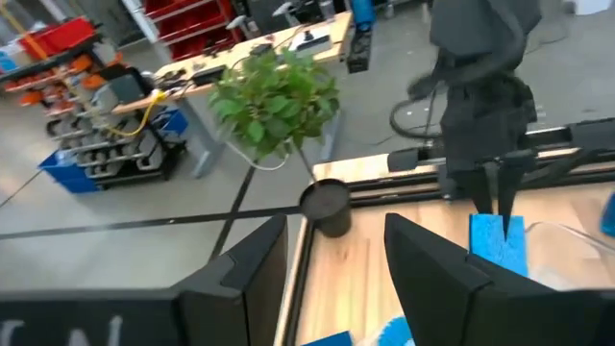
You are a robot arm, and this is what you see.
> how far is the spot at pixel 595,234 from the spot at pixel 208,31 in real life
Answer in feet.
16.8
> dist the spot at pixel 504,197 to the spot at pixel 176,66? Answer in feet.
9.4
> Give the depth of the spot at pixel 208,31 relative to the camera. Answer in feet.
15.3
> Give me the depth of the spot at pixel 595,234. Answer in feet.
1.8
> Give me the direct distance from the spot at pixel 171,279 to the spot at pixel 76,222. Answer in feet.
5.4
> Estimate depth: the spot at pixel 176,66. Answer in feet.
8.7
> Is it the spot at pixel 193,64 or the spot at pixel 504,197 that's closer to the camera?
spot at pixel 504,197
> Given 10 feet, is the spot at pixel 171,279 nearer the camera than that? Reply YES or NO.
YES
